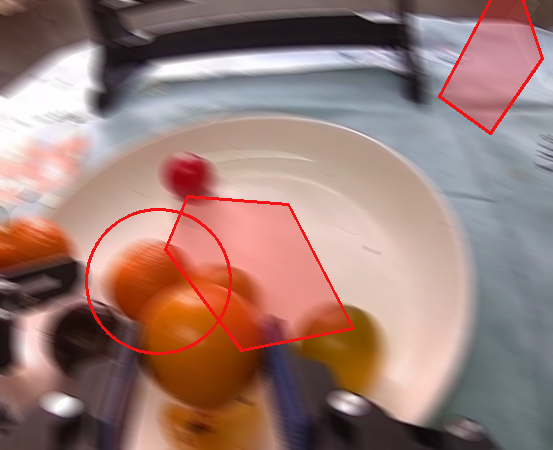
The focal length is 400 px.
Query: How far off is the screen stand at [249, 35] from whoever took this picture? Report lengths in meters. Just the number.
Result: 0.401
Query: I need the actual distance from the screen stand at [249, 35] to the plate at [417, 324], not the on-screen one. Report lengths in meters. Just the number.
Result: 0.351
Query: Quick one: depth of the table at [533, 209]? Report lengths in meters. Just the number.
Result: 0.225
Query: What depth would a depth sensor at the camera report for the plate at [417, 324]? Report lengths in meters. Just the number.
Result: 0.177
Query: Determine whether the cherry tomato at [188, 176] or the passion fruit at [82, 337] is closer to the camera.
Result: passion fruit
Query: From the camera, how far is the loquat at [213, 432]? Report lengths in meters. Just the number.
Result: 0.126
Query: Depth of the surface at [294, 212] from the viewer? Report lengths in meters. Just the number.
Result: 0.250
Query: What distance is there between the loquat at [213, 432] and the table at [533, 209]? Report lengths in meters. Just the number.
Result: 0.234
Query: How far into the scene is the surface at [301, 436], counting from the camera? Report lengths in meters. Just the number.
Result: 0.071
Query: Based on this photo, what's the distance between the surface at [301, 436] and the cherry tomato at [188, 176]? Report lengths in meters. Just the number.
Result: 0.205
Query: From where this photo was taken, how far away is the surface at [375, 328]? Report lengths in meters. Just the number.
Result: 0.153
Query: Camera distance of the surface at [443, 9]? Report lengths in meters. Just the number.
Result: 0.858
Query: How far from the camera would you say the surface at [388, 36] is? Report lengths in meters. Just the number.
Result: 0.375
